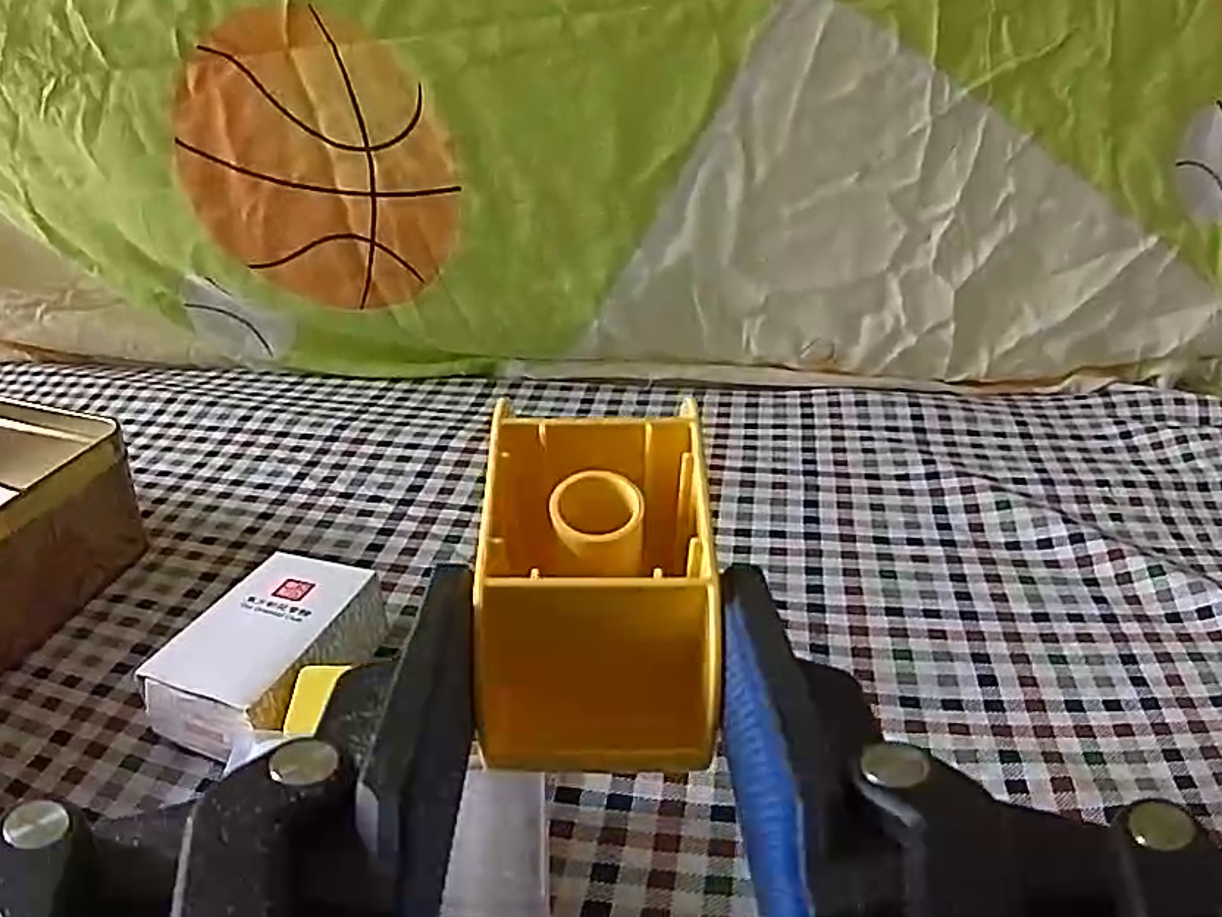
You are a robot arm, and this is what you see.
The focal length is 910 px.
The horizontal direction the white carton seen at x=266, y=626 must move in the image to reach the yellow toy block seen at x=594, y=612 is right.
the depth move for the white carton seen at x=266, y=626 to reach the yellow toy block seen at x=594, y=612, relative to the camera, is closer
